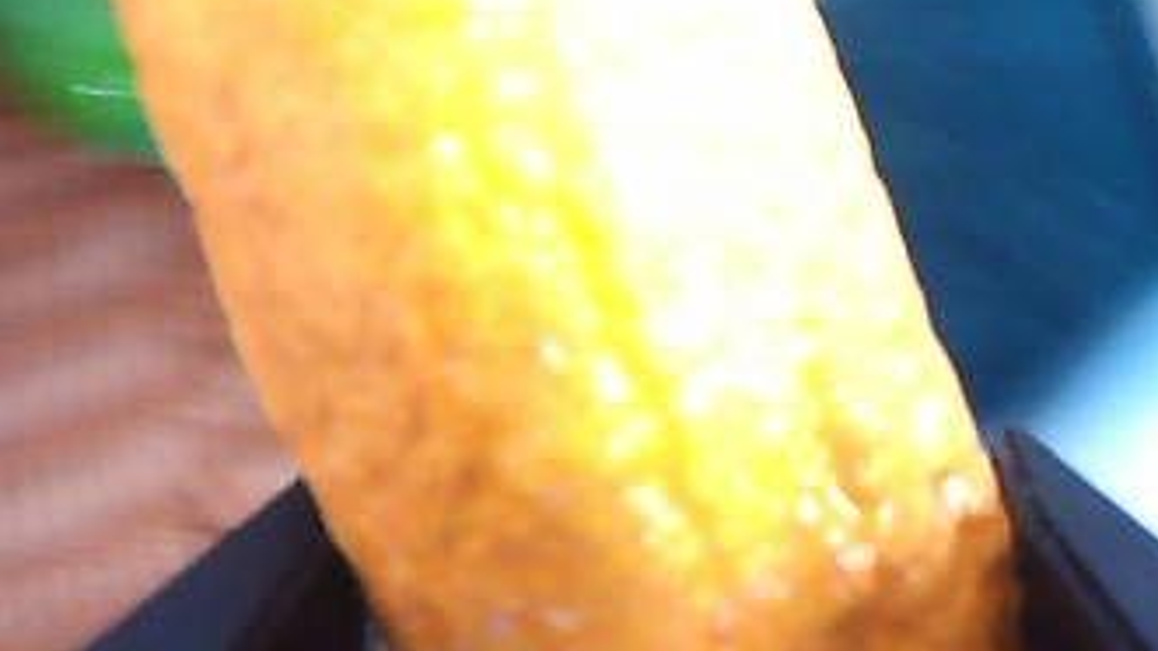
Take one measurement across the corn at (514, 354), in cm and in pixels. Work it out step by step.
True size: about 4.1 cm
Edge pixels: (285, 433), (897, 224)
Size in the image = sqrt((897 - 285)^2 + (433 - 224)^2) = 647 px
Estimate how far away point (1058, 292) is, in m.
0.457
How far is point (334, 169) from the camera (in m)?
0.089
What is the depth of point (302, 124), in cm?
9.0
